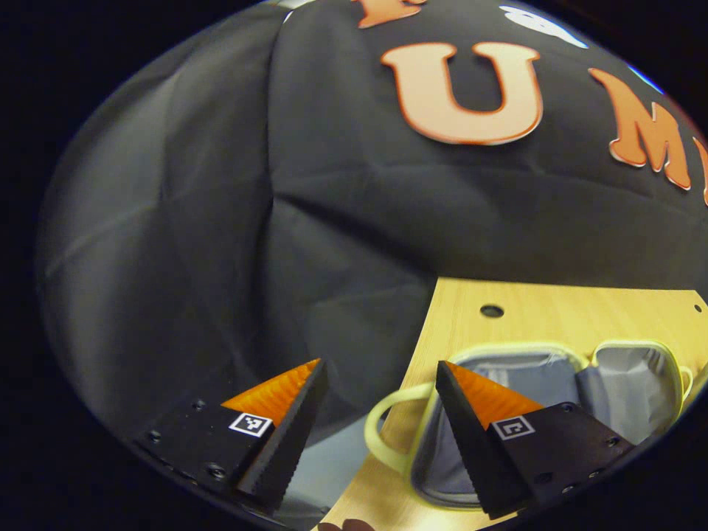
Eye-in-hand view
the spot at pixel (375, 333) camera depth:
59.3 cm
distance from camera to the spot at pixel (341, 333):
61.8 cm
the spot at pixel (450, 375) camera range:
11.7 cm
closer: the spot at pixel (377, 101) or the spot at pixel (387, 279):
The spot at pixel (377, 101)
real distance the spot at pixel (375, 333) to the spot at pixel (341, 333):
9.6 cm
